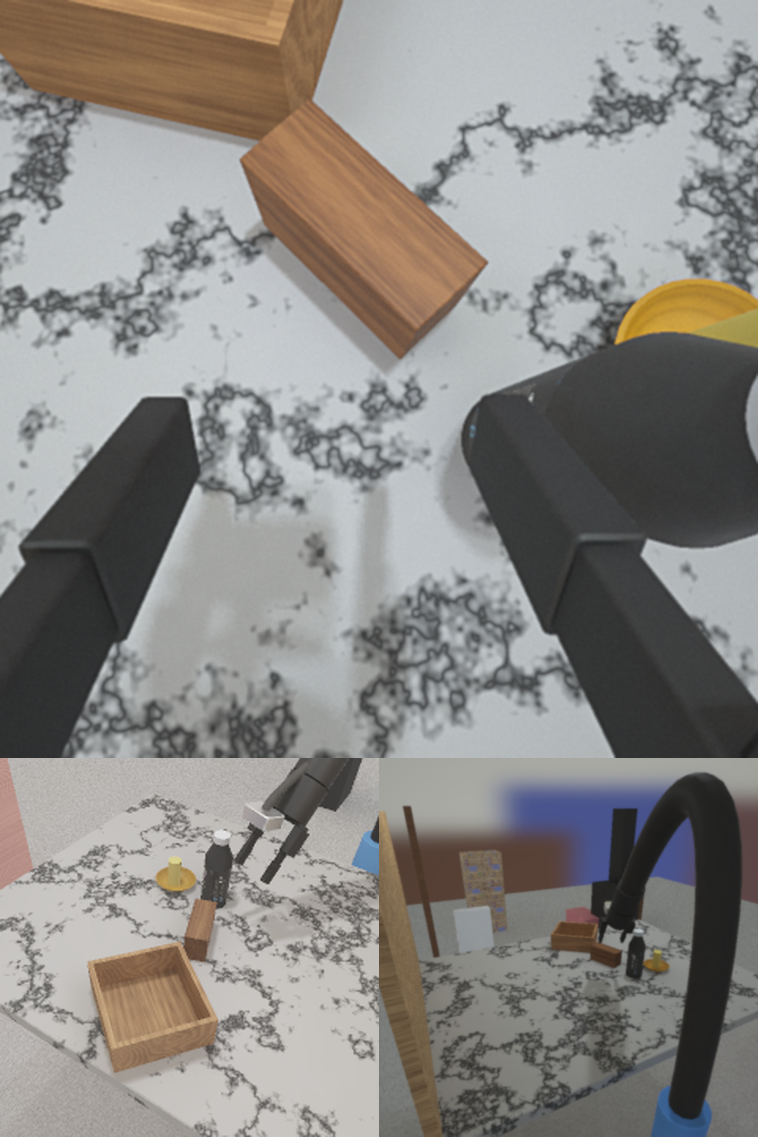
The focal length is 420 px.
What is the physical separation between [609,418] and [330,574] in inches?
5.92

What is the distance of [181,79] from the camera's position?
20.2cm

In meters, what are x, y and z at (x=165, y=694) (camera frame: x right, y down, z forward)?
(-0.099, 0.145, 0.187)

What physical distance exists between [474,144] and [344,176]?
0.107 m

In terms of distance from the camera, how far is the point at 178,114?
0.227m

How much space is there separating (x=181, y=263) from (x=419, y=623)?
8.58 inches

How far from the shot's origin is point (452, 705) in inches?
7.74

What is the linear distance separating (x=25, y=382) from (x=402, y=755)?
0.838ft

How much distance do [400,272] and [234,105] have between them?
0.135 m

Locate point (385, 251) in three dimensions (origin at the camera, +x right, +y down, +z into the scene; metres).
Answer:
(0.002, -0.051, 0.171)

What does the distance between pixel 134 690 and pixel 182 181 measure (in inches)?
10.19

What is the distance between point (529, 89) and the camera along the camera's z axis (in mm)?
252

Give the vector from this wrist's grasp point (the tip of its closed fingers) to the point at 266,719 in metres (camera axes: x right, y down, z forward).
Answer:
(-0.043, 0.143, 0.100)

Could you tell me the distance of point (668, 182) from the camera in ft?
0.812

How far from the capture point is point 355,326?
22.2 centimetres

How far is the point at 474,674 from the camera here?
199 mm

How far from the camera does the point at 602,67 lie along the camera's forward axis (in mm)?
257

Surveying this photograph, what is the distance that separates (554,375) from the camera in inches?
5.40

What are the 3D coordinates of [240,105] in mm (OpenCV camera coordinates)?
(-72, -140, 211)
